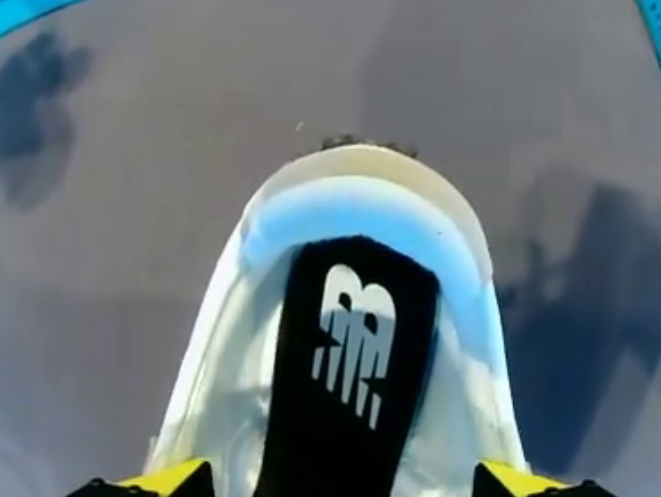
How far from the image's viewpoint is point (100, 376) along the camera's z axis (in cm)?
17.8

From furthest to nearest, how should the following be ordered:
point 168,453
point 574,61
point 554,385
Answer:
point 574,61 → point 554,385 → point 168,453

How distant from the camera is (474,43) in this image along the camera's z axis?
196mm

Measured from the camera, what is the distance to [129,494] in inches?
2.44

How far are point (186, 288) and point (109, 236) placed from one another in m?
0.058

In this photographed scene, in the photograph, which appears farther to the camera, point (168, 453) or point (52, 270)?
point (52, 270)

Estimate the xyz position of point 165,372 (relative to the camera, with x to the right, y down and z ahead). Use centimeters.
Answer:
(-8.9, 6.2, 17.8)

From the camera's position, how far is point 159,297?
18.2 cm

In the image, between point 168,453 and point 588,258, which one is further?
point 588,258

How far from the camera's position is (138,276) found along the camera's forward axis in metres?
0.184

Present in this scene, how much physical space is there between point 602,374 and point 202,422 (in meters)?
0.218

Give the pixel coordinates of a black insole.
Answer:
(347, 410)

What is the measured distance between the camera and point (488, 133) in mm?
189

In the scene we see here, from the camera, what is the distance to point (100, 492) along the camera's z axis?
5.9cm

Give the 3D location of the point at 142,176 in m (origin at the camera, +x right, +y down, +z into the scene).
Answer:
(-0.104, -0.045, 0.190)

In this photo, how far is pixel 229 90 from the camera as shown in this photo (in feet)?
0.637

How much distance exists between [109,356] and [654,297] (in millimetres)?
338

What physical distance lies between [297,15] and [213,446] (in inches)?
9.00
